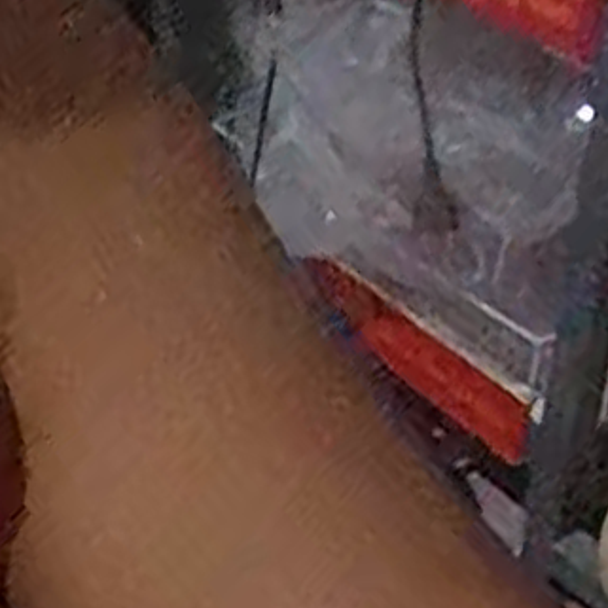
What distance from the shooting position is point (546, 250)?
3.001ft

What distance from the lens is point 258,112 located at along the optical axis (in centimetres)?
110.8

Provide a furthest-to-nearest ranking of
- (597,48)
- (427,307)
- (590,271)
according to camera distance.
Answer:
(427,307)
(590,271)
(597,48)

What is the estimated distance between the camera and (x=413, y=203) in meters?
0.97

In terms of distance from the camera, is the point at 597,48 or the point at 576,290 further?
the point at 576,290

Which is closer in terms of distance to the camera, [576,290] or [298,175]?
[576,290]

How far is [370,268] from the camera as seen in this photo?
40.24 inches

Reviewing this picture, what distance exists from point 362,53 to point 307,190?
5.00 inches

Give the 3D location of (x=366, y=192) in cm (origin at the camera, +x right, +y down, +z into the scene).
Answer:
(4.9, -8.7, 100.7)

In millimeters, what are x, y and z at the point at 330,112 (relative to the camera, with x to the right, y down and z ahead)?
(21, -154, 1034)

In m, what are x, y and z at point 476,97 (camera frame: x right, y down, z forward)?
(0.123, -0.147, 0.910)

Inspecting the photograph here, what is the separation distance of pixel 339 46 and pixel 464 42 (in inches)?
5.32

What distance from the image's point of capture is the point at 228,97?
1.12 m

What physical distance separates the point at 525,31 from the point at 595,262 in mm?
164

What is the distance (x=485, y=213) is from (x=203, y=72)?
325 mm

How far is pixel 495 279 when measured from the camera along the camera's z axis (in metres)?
0.96

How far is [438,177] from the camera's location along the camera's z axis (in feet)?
3.13

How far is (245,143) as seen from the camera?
1127 mm

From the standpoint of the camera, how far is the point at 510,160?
0.91 meters

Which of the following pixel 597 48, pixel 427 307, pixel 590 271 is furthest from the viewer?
pixel 427 307

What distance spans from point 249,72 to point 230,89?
0.101ft

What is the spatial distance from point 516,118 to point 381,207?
0.15m

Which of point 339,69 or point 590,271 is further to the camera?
point 339,69
